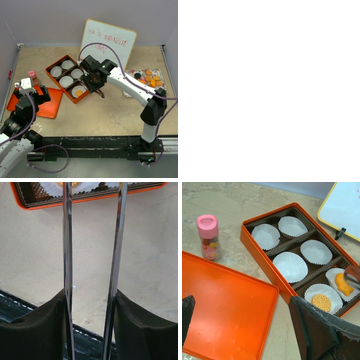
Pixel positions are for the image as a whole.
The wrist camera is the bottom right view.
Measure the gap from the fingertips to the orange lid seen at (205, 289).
approx. 0.248m
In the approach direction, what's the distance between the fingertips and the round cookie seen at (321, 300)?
approx. 0.129m
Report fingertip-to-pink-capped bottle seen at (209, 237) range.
approx. 0.220m
